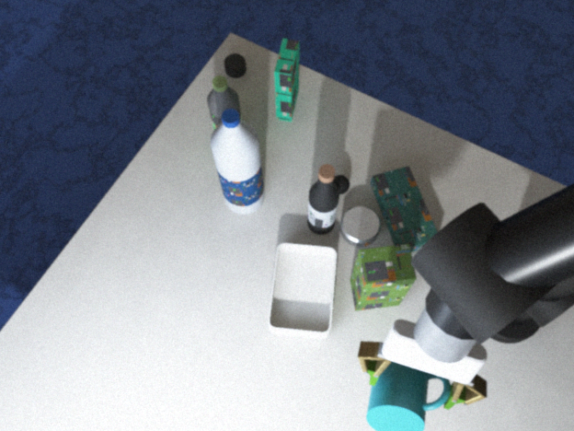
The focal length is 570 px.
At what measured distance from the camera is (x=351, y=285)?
1.154 metres

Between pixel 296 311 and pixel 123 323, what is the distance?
0.345 metres

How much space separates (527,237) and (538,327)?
652 millimetres

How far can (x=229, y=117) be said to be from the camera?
0.971m

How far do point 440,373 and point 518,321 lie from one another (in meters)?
0.425

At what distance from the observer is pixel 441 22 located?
2389mm

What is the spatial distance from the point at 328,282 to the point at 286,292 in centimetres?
9.0

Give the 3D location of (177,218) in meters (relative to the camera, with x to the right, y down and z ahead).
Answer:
(-0.234, 0.007, 1.236)

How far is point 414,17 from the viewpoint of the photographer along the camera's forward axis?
7.874 ft

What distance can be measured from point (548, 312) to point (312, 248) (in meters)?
0.461

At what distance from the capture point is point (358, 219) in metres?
1.193

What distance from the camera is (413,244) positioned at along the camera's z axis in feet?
3.812

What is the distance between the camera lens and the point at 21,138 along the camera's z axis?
7.124 ft

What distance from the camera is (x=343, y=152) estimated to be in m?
1.299

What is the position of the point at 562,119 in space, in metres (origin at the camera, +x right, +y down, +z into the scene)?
(1.082, -0.378, 2.189)

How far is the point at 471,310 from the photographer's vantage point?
57.3cm

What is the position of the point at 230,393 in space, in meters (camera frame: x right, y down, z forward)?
(-0.107, 0.339, 1.087)
